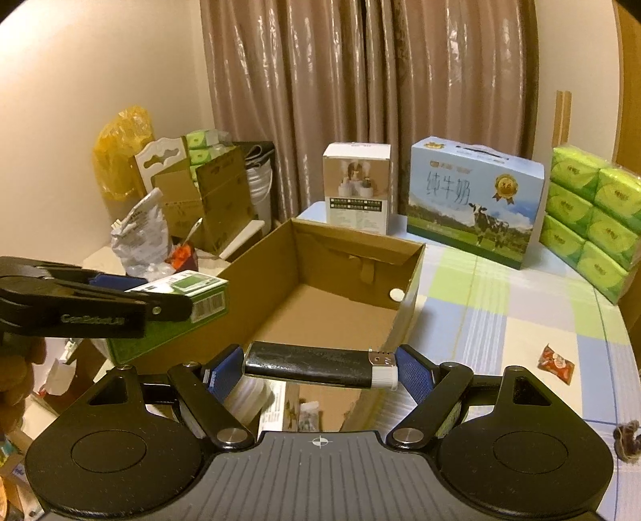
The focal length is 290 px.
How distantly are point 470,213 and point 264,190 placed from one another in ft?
4.049

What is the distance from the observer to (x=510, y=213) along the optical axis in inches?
18.73

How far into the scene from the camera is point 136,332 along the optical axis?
5.35 inches

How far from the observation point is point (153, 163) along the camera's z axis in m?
1.218

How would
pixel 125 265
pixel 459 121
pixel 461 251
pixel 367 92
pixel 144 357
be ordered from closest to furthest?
pixel 144 357 → pixel 461 251 → pixel 125 265 → pixel 459 121 → pixel 367 92

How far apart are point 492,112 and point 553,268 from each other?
39.06 inches

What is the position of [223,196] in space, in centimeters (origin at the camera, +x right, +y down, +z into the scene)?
(-41.7, -35.6, 123.7)

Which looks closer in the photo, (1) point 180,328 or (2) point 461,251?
(1) point 180,328

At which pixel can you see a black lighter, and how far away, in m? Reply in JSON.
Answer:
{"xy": [316, 365], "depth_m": 0.131}

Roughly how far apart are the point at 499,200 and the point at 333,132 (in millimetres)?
1228

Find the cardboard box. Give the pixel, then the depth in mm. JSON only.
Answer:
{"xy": [408, 296], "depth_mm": 313}

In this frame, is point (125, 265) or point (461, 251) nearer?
point (461, 251)

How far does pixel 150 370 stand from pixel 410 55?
1.483m

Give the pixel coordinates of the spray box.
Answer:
(190, 291)

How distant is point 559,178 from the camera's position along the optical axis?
0.473 m

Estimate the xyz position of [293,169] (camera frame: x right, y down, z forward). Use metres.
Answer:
(-0.141, -0.618, 1.639)

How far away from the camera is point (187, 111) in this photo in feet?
5.185

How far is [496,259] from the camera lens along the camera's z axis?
0.540 metres

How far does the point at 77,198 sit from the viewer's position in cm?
112.2

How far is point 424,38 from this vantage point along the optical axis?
0.991 m
